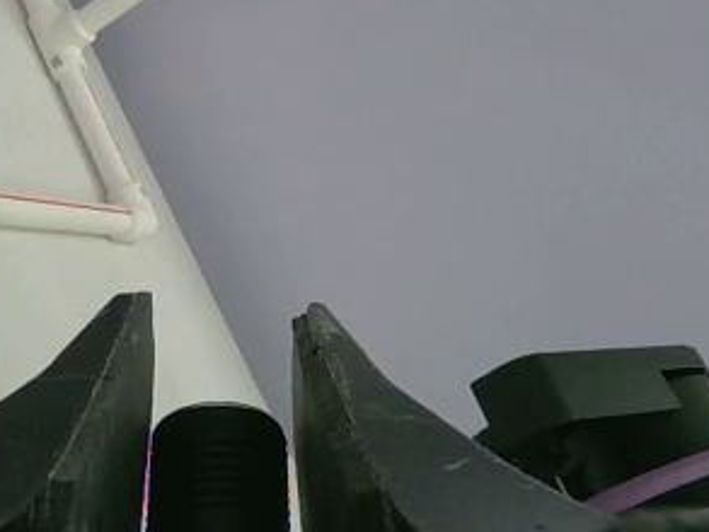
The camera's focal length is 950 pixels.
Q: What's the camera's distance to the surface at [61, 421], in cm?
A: roughly 9.2 centimetres
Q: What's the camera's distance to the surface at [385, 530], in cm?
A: roughly 7.0 centimetres
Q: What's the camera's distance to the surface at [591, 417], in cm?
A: roughly 33.2 centimetres
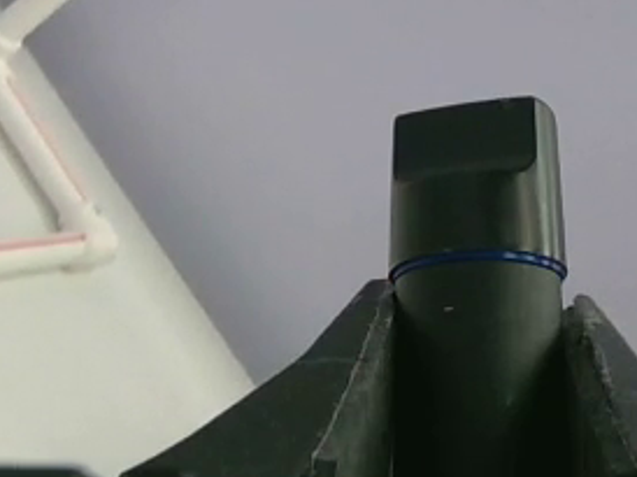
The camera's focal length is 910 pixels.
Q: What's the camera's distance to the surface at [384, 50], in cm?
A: roughly 84.8 centimetres
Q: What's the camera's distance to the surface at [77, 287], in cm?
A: roughly 74.5 centimetres
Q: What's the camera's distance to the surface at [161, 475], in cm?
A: roughly 7.9 centimetres
